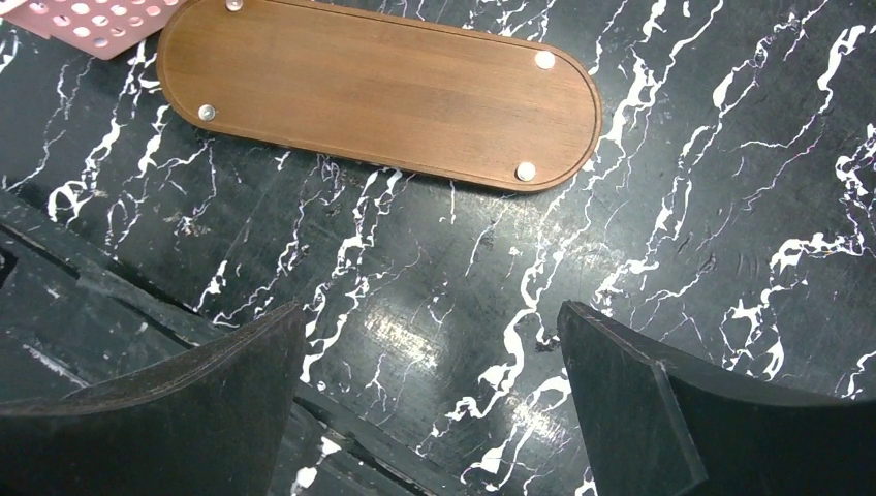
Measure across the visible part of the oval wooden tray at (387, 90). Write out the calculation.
Physical size ≈ 30.8 cm
Edge pixels: (159, 48), (599, 131)
Apparent size = √((599 − 159)² + (131 − 48)²) = 448 px
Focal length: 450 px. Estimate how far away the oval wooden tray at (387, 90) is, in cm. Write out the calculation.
Depth = focal length × physical size / apparent size = 450 × 30.8 / 448 = 30.9 cm
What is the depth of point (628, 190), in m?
0.32
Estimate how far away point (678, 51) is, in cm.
32.0
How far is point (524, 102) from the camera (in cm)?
29.8
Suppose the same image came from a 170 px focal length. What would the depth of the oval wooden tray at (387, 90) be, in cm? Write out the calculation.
Depth = focal length × physical size / apparent size = 170 × 30.8 / 448 = 11.7 cm
